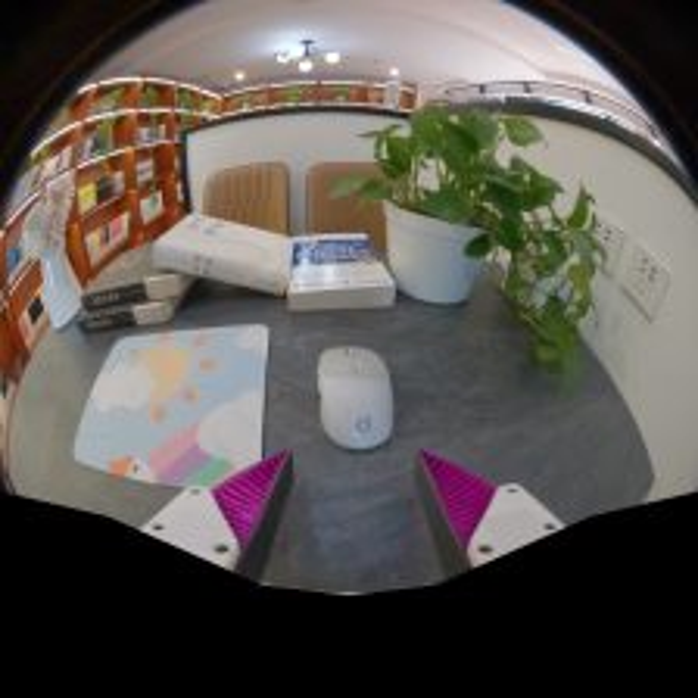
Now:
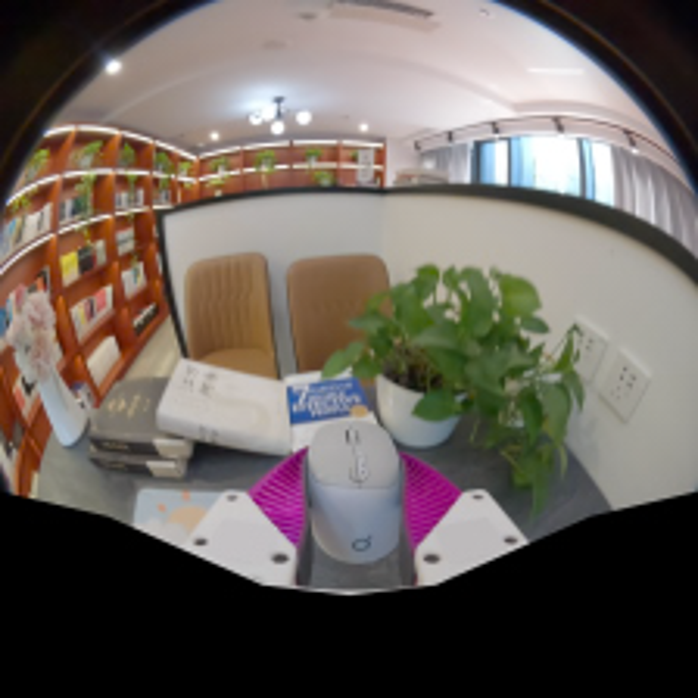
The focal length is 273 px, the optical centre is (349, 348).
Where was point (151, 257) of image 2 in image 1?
[170, 185]
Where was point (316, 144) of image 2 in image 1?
[344, 84]
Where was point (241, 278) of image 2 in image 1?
[260, 184]
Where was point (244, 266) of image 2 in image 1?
[265, 173]
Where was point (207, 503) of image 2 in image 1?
[183, 341]
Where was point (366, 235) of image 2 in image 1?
hidden
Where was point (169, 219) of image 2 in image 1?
[191, 137]
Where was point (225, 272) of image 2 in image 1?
[245, 179]
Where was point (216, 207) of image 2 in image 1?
[238, 123]
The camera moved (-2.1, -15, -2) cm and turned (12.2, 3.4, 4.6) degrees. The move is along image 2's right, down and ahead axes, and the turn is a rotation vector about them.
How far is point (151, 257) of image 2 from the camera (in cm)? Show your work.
In image 1: (170, 185)
Lens distortion: too large to triangulate
Depth: about 229.0 cm
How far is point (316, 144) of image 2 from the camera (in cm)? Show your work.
In image 1: (344, 84)
Lens distortion: too large to triangulate
Depth: about 337.9 cm
